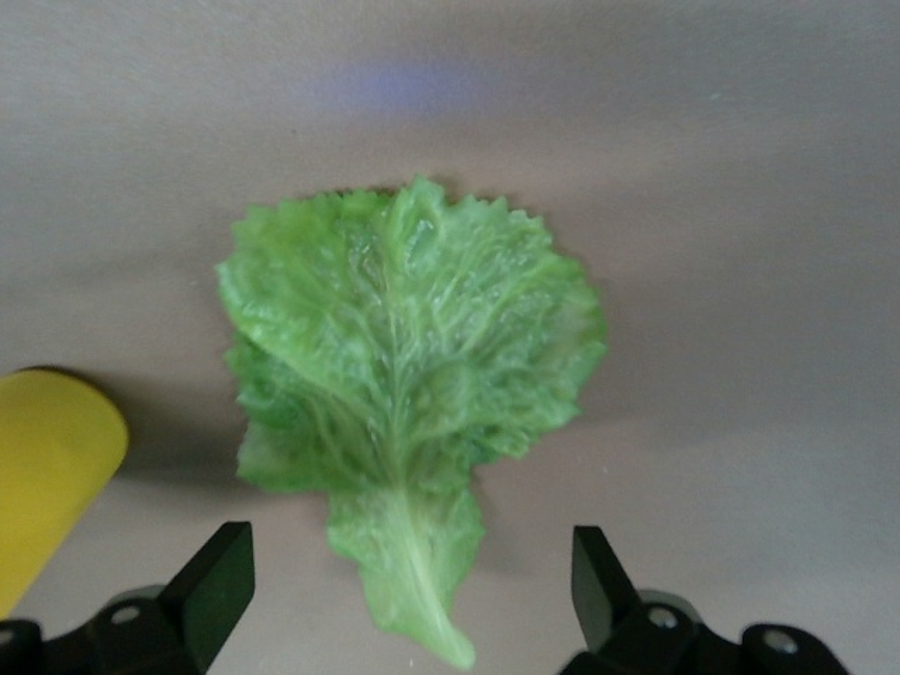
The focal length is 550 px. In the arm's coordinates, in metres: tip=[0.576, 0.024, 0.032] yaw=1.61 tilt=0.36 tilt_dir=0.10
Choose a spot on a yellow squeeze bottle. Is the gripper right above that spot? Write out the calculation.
Yellow squeeze bottle: at (63, 435)
Spot straight below the gripper: (419, 490)
Offset right in the image ≈ -0.106 m
Offset up in the image ≈ 0.028 m
Image right, in the arm's axes = (cos(yaw), sin(yaw)) = (cos(1.61), sin(1.61)) = (-0.039, 0.999)
Image up, in the arm's axes = (-sin(yaw), cos(yaw)) = (-0.999, -0.039)
Move = offset right × image right + offset up × image up = -0.106 × (-0.039, 0.999) + 0.028 × (-0.999, -0.039) = (-0.024, -0.107) m
Goal = tip + move = (0.576, 0.024) + (-0.024, -0.107) = (0.552, -0.083) m
Length of the move = √((-0.024)² + (-0.107)²) = 0.110 m
Lined up (within 0.02 m)? 0.110 ≥ 0.02, so no
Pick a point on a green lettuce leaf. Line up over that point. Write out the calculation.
Green lettuce leaf: at (416, 336)
Spot straight below the gripper: (419, 490)
Offset right in the image ≈ 0.001 m
Offset up in the image ≈ 0.055 m
Image right, in the arm's axes = (cos(yaw), sin(yaw)) = (cos(1.61), sin(1.61)) = (-0.039, 0.999)
Image up, in the arm's axes = (-sin(yaw), cos(yaw)) = (-0.999, -0.039)
Move = offset right × image right + offset up × image up = 0.001 × (-0.039, 0.999) + 0.055 × (-0.999, -0.039) = (-0.055, -0.001) m
Goal = tip + move = (0.576, 0.024) + (-0.055, -0.001) = (0.521, 0.023) m
Length of the move = √((-0.055)² + (-0.001)²) = 0.055 m
Lined up before the move (within 0.02 m)? 0.055 ≥ 0.02, so no
